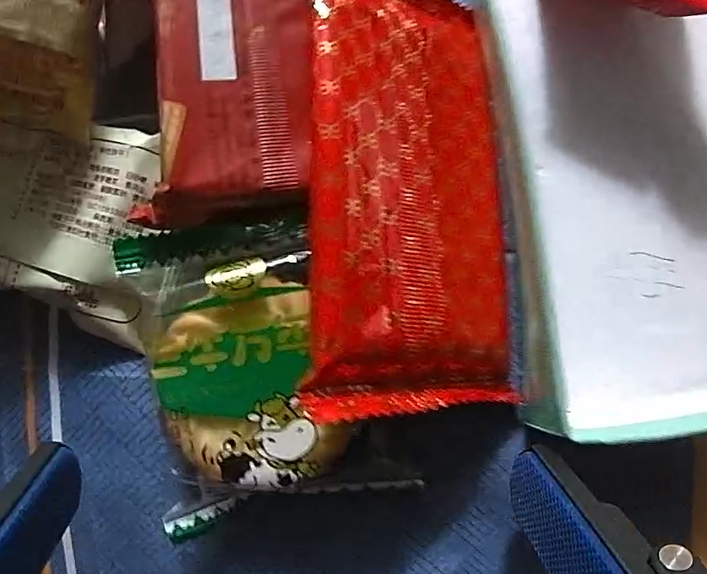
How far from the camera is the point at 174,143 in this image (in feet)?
0.352

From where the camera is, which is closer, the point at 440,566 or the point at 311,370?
the point at 311,370

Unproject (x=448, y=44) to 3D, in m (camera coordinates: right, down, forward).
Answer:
(0.028, -0.068, 0.134)

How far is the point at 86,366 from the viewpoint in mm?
132

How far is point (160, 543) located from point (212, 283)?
0.249ft

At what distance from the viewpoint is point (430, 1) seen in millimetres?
135

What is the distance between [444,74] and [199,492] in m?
0.129

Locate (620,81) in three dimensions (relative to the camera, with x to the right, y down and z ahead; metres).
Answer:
(0.089, -0.066, 0.144)

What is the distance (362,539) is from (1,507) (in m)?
0.089

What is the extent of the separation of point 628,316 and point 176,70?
0.135 m

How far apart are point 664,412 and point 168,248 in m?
0.144

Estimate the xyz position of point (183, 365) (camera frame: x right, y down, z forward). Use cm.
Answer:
(-3.8, 1.8, 11.1)

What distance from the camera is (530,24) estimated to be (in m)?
0.147

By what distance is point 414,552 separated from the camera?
124 mm

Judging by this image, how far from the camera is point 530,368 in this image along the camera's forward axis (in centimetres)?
12.1

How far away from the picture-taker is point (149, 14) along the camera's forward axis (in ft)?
0.404

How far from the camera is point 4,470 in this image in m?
0.126

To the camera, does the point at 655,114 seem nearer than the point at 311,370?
No

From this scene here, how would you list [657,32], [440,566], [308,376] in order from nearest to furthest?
1. [308,376]
2. [440,566]
3. [657,32]

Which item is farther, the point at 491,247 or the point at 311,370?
the point at 491,247

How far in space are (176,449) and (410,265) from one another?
0.256 ft

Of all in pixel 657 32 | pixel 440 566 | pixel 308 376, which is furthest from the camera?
pixel 657 32

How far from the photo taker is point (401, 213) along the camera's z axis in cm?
11.4
